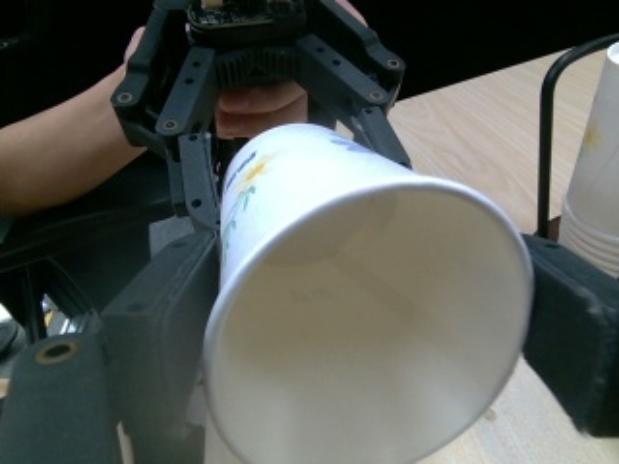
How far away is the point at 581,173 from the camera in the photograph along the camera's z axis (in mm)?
205

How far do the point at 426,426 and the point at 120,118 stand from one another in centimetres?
13.9

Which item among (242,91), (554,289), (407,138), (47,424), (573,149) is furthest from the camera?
(407,138)

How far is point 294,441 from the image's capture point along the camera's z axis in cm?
8.4

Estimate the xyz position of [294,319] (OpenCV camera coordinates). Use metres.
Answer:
(-0.004, 0.024, 0.113)

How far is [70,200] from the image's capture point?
399 mm

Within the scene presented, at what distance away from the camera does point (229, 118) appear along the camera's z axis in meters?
0.206

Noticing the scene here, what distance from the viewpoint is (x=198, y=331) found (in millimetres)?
74

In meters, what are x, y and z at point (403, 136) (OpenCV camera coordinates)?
(0.102, -0.103, 0.450)

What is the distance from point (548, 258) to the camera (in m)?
0.077

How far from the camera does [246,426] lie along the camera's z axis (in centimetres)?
7.8

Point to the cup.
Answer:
(300, 194)

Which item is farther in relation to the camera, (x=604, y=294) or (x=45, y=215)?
(x=45, y=215)

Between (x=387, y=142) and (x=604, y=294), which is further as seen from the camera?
(x=387, y=142)

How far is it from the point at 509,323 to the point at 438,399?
0.024 m

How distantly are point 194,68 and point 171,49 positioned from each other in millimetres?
21

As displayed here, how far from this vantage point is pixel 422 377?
0.095 meters

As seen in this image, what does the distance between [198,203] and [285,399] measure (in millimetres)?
64
